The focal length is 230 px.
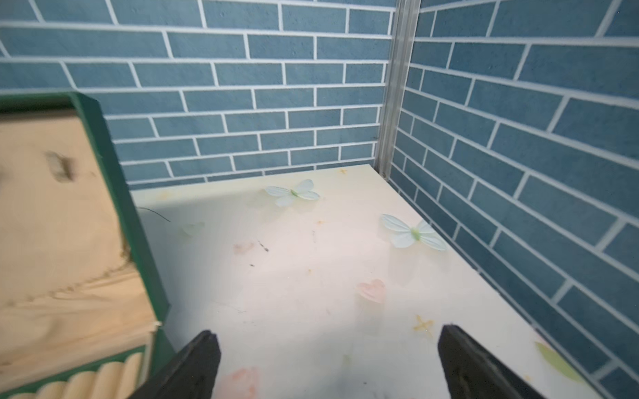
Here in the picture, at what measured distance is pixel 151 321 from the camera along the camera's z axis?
0.185 meters

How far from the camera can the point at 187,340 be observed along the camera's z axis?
0.241 metres

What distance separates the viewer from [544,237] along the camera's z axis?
28.2cm

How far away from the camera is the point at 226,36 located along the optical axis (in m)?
0.409

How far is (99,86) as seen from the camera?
0.406 meters

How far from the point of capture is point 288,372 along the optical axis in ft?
0.715

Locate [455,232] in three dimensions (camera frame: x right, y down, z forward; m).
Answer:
(0.251, 0.057, 0.421)

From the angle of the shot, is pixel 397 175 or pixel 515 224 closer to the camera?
pixel 515 224

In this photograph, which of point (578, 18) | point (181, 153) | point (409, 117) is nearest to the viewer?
point (578, 18)

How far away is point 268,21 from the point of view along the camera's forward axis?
409 millimetres

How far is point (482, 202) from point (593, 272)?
147mm

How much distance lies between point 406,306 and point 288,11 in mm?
472

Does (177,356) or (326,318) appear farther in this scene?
(326,318)

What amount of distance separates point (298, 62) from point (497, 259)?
0.467 metres

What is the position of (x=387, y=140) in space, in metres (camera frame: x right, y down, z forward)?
(0.167, -0.134, 0.564)

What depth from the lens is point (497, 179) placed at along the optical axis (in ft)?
1.104

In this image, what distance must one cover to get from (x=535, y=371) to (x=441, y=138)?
35.0 cm

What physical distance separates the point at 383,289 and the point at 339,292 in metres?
0.058

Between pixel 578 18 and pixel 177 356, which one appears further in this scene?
pixel 578 18

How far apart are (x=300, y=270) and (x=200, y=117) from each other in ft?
1.156

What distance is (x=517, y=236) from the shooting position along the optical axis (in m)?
0.316

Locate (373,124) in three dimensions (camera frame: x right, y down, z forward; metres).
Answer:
(0.127, -0.162, 0.540)

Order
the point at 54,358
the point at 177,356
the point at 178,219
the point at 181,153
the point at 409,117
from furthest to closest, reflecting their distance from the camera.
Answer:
1. the point at 409,117
2. the point at 181,153
3. the point at 178,219
4. the point at 54,358
5. the point at 177,356
